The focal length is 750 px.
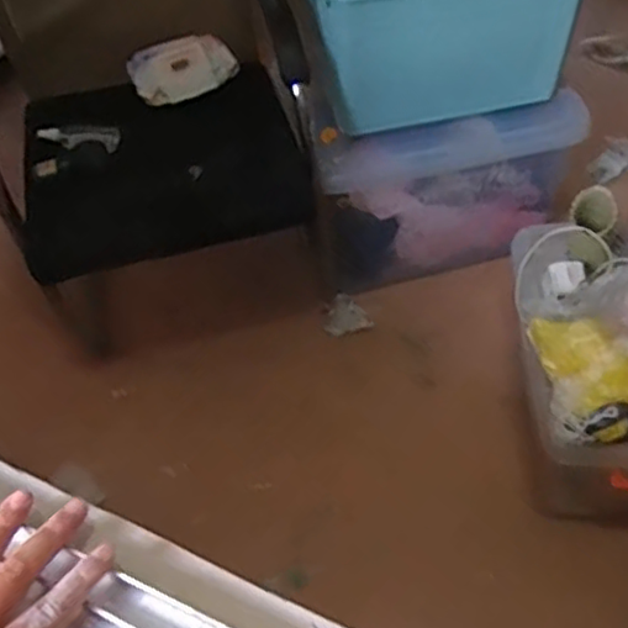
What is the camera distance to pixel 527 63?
4.568ft

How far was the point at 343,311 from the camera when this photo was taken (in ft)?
5.518

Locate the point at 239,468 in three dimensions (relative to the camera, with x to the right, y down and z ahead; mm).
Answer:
(-136, 292, 1441)

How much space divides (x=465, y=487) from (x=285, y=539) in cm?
36.4

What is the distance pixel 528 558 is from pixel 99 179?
40.72 inches

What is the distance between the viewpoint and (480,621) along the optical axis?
1333 millimetres

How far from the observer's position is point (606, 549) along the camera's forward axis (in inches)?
50.34

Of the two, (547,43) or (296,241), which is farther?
(296,241)

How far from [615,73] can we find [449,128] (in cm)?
99.8

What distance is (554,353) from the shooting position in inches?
43.83

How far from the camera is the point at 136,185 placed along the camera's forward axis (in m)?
1.355

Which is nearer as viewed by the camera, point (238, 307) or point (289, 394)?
point (289, 394)

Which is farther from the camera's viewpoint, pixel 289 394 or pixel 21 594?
pixel 289 394

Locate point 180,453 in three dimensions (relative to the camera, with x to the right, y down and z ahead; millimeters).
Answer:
(-251, 268, 1477)

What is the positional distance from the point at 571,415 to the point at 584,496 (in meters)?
0.322

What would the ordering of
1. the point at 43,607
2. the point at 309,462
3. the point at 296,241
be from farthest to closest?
the point at 296,241, the point at 309,462, the point at 43,607

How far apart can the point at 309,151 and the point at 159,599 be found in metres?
1.034

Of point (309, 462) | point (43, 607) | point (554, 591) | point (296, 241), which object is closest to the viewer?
point (43, 607)

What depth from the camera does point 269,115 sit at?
1.367 metres

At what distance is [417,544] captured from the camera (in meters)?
1.397

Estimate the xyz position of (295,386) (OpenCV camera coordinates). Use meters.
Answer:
(-0.035, 0.151, 1.570)

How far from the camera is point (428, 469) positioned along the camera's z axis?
1463mm

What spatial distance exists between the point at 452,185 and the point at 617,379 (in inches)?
25.28
